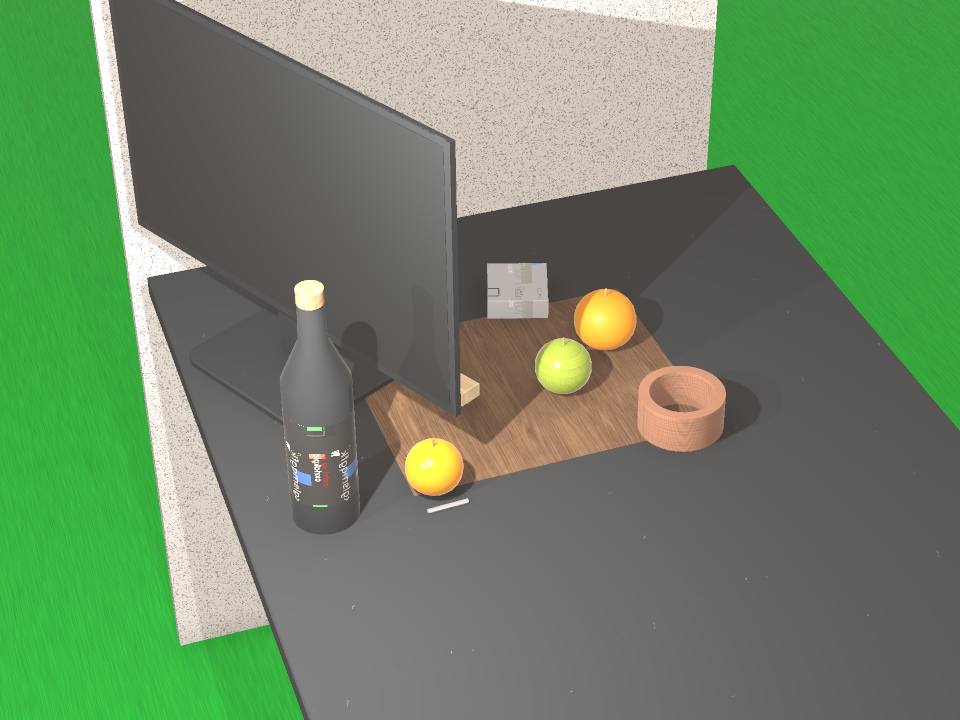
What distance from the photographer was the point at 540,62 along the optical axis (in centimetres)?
275.7

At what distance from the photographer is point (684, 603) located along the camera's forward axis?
83.56 inches

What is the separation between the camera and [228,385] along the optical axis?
2.42 metres

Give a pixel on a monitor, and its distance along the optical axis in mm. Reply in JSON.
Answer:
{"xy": [293, 203], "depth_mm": 2291}

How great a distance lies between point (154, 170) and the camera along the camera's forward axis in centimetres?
248.1

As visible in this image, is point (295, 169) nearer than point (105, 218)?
Yes

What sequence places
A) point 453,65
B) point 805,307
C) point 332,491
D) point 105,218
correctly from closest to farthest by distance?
point 332,491 → point 805,307 → point 453,65 → point 105,218

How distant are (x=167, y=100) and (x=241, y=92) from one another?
0.16 m

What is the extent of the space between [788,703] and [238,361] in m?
0.82

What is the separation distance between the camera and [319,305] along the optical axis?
2065 mm

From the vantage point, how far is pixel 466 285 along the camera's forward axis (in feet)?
8.51

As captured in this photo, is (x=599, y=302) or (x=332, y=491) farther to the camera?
(x=599, y=302)

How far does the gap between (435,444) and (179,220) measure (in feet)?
1.59

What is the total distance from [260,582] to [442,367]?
306 mm

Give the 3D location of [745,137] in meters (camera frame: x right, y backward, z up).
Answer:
(0.572, -4.373, 0.480)

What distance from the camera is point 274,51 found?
2.19 m

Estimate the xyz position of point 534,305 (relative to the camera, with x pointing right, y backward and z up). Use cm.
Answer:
(6.8, -252.2, 6.8)

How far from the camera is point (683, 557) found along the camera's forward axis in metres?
2.18
